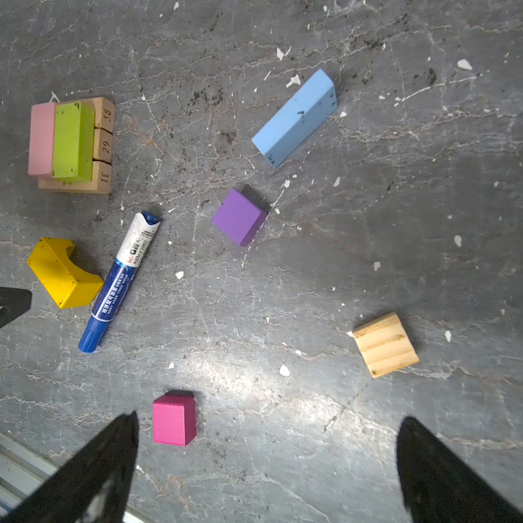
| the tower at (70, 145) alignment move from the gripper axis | 165 mm to the left; 59 mm up |
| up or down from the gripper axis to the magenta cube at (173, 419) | down |
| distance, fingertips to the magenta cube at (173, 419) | 164 mm |
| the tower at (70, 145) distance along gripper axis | 204 mm |
